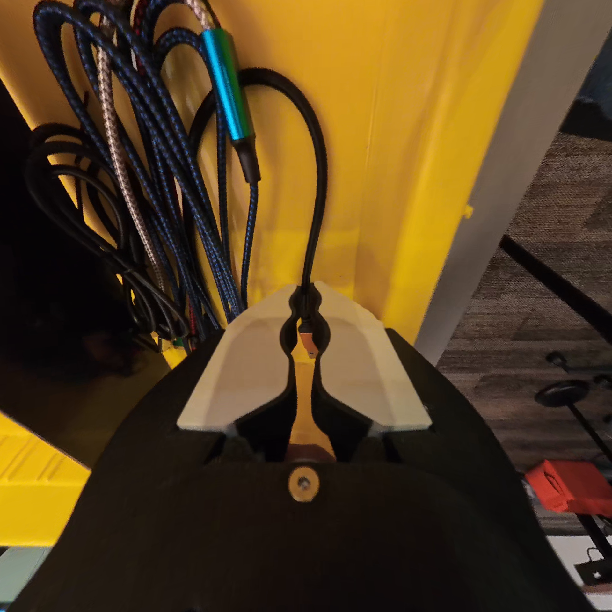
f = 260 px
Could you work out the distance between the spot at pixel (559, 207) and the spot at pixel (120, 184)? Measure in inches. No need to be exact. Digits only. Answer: 45
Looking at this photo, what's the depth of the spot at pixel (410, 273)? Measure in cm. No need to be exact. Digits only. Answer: 9
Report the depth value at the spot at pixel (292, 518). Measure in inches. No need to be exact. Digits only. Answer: 2
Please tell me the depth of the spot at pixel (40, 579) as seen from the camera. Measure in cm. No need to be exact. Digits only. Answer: 4
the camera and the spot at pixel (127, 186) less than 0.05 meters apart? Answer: nope
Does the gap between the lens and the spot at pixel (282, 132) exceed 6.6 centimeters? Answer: yep
